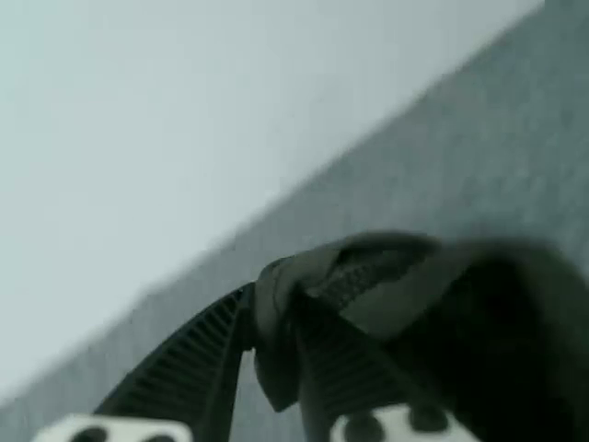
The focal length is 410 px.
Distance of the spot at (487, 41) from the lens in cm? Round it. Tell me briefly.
Looks like 48 cm.
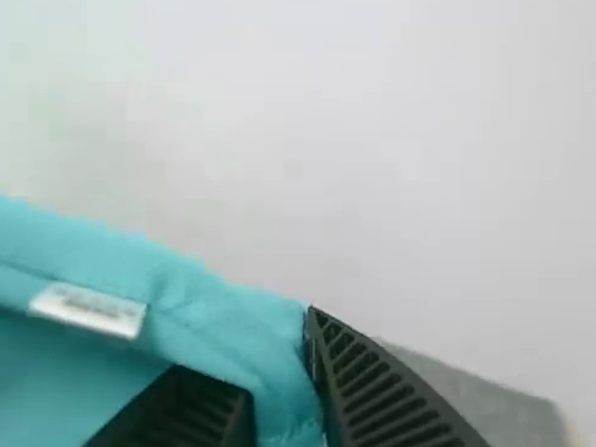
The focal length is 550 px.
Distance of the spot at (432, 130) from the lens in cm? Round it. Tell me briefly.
Looks like 52 cm.
